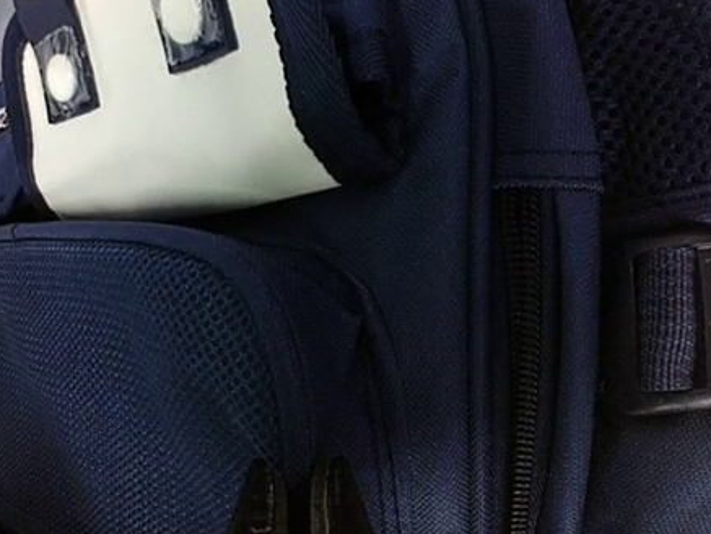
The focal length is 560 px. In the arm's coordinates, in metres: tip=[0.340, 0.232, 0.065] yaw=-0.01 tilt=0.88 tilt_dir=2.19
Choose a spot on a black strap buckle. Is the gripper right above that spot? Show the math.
Black strap buckle: pixel (695, 326)
Spot straight below the gripper: (329, 476)
Offset right in the image ~ 0.064 m
Offset up in the image ~ 0.025 m
Image right, in the arm's axes = (cos(yaw), sin(yaw)) = (cos(-0.01), sin(-0.01)) = (1.000, -0.010)
Image up, in the arm's axes = (-sin(yaw), cos(yaw)) = (0.010, 1.000)
Move = offset right * image right + offset up * image up = 0.064 * (1.000, -0.010) + 0.025 * (0.010, 1.000) = (0.064, 0.024) m
Target = tip + move = (0.340, 0.232) + (0.064, 0.024) = (0.404, 0.256) m
Length of the move = sqrt(0.064**2 + 0.024**2) = 0.068 m
Lined up (within 0.02 m)? 0.068 >= 0.02, so no
